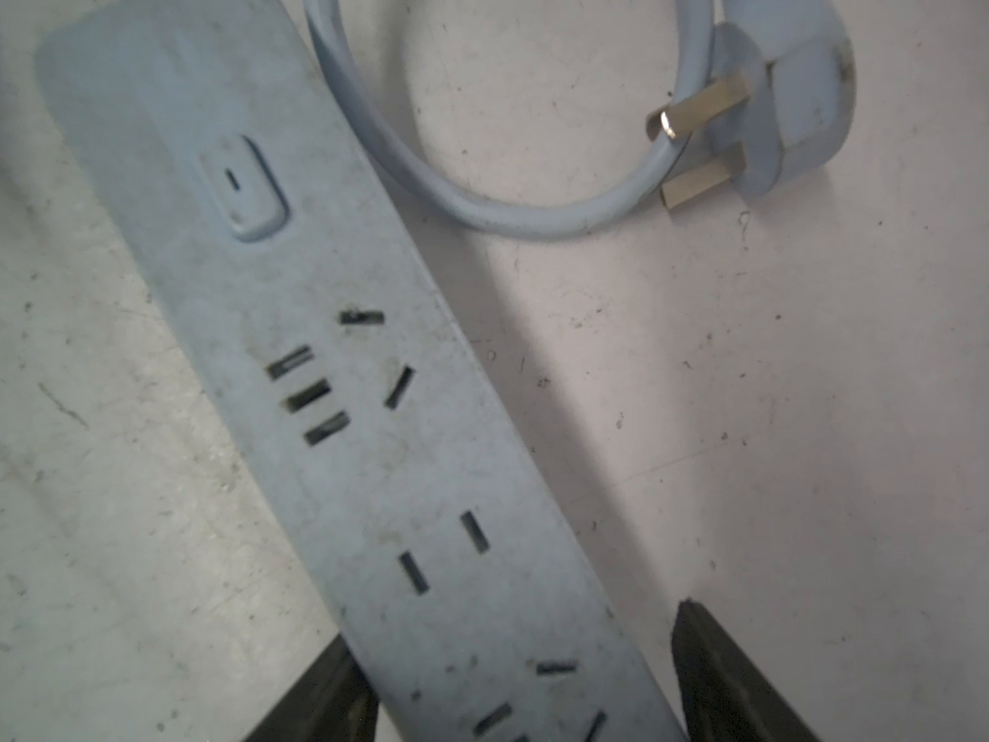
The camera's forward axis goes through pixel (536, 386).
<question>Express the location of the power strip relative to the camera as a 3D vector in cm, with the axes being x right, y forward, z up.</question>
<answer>(-5.0, 7.4, 3.3)</answer>
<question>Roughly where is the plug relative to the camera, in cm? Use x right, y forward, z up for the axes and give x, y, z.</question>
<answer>(5.3, 9.2, 5.4)</answer>
